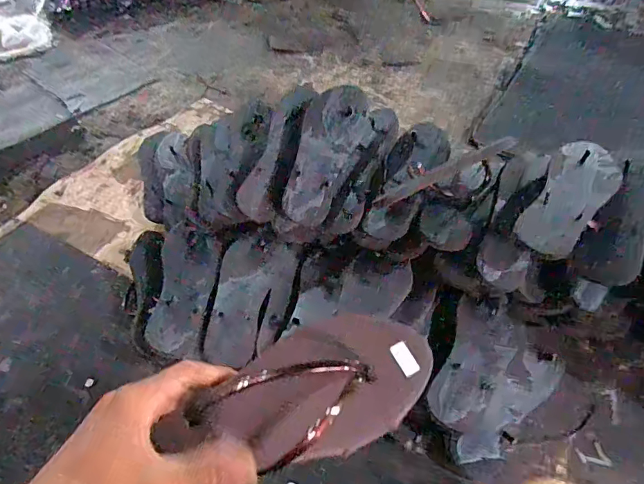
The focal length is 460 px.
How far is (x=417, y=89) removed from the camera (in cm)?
119.0

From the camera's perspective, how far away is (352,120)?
721mm

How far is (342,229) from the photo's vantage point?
0.70 m

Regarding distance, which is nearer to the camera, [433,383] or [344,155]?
[433,383]

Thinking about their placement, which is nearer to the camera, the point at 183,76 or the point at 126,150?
the point at 126,150

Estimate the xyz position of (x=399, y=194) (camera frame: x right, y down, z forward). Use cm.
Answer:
(11.2, -6.9, 67.6)

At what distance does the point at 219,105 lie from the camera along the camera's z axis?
1.14 m

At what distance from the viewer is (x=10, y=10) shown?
1442 millimetres

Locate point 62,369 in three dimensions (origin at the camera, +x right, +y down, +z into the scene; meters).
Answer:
(-0.395, 0.195, 0.708)

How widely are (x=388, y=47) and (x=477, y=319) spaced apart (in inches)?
37.02

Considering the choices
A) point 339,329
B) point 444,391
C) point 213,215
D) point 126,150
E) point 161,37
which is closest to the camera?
point 444,391

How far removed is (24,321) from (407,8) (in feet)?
4.35

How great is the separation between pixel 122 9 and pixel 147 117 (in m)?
0.55

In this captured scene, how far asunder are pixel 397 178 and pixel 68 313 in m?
0.57

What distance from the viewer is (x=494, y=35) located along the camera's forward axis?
1.42 meters

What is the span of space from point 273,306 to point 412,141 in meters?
0.34

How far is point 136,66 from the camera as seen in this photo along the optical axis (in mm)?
1293

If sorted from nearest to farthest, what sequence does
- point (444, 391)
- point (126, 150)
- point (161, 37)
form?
point (444, 391)
point (126, 150)
point (161, 37)

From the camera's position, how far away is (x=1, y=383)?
0.69 metres

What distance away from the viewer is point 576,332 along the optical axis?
25.58 inches

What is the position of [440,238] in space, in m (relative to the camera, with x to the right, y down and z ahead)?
(0.169, -0.004, 0.660)

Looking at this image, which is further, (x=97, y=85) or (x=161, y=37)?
(x=161, y=37)

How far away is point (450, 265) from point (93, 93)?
1.04 m
